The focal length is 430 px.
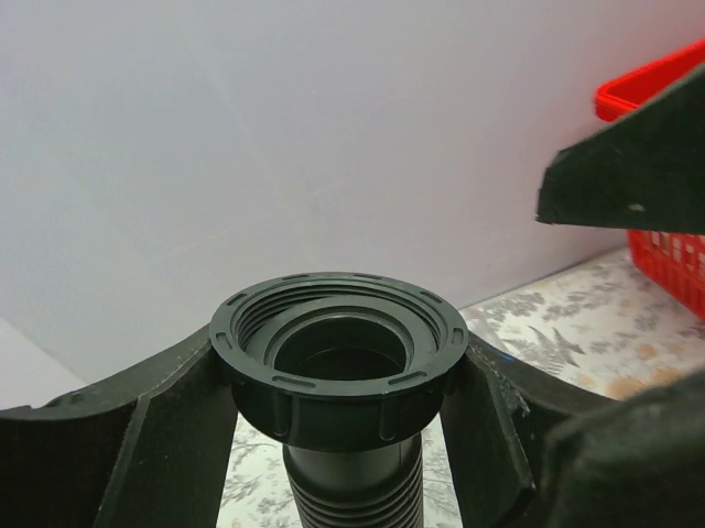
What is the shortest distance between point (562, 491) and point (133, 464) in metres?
0.066

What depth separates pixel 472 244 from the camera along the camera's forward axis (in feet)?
1.858

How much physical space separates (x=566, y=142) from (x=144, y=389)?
0.538 meters

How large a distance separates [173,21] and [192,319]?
0.356m

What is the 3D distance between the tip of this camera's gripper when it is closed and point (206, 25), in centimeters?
35.9

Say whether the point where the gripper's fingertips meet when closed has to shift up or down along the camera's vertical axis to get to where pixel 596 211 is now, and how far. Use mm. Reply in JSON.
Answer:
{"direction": "up", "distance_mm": 32}

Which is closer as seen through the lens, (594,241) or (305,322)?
(305,322)

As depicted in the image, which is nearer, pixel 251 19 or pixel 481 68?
pixel 251 19

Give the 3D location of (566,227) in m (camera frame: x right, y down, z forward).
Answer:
(0.294, -0.054, 0.566)

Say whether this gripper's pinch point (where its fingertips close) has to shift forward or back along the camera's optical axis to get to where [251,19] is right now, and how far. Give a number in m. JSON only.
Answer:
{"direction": "forward", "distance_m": 0.241}

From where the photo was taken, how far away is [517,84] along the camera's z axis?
1.486 ft

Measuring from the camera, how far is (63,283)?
0.521 m

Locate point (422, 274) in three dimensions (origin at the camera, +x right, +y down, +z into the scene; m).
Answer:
(0.106, 0.009, 0.586)

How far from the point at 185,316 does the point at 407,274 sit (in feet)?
0.991

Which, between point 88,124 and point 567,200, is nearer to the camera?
point 567,200

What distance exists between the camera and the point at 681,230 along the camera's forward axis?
10.1cm

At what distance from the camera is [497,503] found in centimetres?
8.5

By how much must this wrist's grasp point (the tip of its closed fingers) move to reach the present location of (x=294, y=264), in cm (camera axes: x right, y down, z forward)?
(-6.1, -2.2, 40.1)

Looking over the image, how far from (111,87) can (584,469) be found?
476mm

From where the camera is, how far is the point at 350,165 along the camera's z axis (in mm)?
484

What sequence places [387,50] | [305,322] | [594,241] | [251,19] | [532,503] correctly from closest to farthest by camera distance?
[532,503] < [305,322] < [251,19] < [387,50] < [594,241]

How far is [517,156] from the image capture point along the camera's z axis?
0.502 meters

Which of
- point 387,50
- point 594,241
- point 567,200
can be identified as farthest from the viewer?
point 594,241

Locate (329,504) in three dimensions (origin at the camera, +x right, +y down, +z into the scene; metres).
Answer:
(-0.004, 0.066, 0.119)

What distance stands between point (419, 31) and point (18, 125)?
1.309 feet

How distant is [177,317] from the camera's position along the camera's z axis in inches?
22.72

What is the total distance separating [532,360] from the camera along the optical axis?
50.6cm
